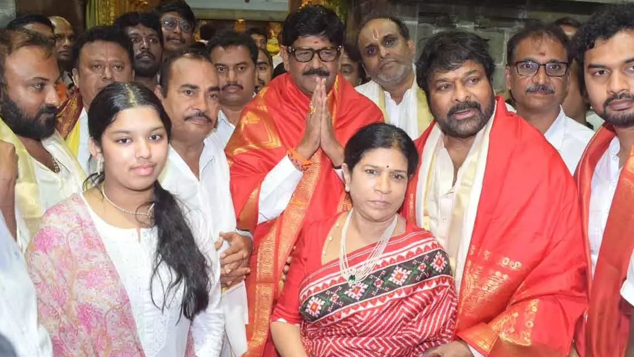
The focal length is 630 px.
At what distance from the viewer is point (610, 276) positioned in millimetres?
2176

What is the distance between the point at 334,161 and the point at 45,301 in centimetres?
140

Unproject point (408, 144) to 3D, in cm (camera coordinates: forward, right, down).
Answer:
(229, 33, -12)

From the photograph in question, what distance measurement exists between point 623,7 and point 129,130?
1.81 m

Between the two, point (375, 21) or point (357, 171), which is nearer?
point (357, 171)

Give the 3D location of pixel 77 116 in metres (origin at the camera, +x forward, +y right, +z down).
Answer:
(3.21, -1.22, -0.32)

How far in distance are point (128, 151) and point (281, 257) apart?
1019mm

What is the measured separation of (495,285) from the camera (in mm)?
2265

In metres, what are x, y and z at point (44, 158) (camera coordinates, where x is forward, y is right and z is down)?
(2.58, -1.11, -0.08)

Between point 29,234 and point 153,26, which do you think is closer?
point 29,234

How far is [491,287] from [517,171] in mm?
449

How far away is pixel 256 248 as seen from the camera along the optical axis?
2.93 meters

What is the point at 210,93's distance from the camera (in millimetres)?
2718

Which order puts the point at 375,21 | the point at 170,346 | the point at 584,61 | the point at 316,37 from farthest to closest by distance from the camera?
the point at 375,21 → the point at 316,37 → the point at 584,61 → the point at 170,346

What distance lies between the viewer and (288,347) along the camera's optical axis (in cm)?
225

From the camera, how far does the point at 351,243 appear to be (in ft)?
7.52

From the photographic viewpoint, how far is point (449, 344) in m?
2.23

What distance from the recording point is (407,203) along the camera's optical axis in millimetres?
2677

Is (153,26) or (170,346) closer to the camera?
(170,346)

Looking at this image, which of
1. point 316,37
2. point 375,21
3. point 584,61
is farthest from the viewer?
point 375,21

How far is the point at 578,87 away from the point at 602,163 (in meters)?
1.18

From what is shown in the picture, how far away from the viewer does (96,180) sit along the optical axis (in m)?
2.35

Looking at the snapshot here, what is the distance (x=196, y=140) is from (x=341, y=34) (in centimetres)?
93
